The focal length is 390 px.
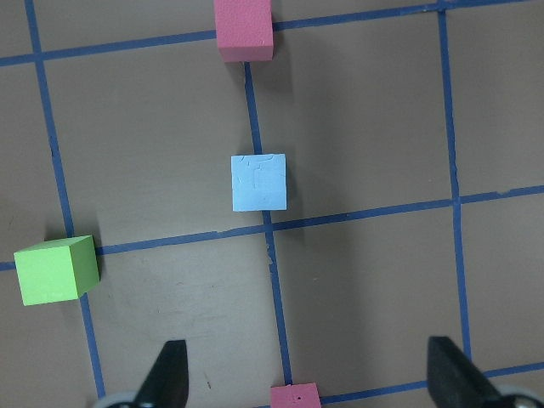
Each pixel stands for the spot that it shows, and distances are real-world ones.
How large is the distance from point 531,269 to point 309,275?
29.1 cm

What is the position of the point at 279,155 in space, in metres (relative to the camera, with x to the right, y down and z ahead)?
(0.004, -0.051, 0.427)

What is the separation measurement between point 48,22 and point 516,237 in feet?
2.071

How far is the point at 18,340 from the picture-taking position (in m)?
0.492

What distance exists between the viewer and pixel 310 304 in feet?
1.654

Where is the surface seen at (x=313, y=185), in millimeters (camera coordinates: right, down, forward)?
(47, -22, 489)

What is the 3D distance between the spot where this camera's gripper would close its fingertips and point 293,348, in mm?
373

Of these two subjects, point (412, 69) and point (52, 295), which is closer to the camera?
point (52, 295)

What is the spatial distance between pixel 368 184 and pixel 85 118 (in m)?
0.352

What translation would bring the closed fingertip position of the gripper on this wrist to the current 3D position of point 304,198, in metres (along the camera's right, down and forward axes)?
(0.024, -0.064, 0.330)

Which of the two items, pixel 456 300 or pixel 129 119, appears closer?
pixel 129 119

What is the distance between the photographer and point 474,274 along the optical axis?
1.667ft

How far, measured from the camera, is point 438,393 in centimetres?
13.7

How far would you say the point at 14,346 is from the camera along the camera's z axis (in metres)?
0.493

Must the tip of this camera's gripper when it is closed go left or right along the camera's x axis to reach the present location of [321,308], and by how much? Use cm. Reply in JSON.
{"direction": "right", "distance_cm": 4.7}

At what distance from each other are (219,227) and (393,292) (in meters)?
0.237

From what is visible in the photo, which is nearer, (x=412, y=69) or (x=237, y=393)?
(x=412, y=69)

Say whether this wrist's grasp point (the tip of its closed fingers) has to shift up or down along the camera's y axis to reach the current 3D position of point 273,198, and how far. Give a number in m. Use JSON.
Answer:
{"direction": "up", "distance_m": 0.064}

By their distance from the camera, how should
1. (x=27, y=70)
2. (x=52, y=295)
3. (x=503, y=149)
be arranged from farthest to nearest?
(x=503, y=149)
(x=27, y=70)
(x=52, y=295)

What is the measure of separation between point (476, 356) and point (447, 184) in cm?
23.3

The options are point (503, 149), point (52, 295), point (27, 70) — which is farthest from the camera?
point (503, 149)

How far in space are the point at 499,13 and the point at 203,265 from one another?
1.565 ft

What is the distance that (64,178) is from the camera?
1.558ft

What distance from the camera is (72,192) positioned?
0.477m

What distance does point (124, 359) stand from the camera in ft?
1.644

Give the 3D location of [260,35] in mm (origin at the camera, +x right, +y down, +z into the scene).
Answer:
(-16, -177, 414)

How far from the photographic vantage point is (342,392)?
1.700 feet
